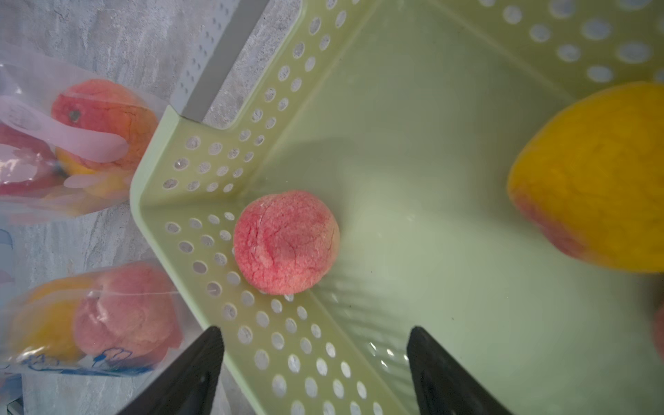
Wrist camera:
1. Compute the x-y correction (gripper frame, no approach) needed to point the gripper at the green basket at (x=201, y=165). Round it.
Aligning the claw with the green basket at (x=201, y=165) in the gripper's frame takes 8 cm to the left and 4 cm up.
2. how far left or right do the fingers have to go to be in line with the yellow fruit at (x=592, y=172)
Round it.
The lateral offset of the yellow fruit at (x=592, y=172) from the gripper fingertips is 11 cm to the right.
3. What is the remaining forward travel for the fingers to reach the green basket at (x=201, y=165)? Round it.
Only counting the approach direction, the green basket at (x=201, y=165) is forward of the fingertip plane by 8 cm.
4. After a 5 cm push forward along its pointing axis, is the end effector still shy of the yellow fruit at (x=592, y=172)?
No
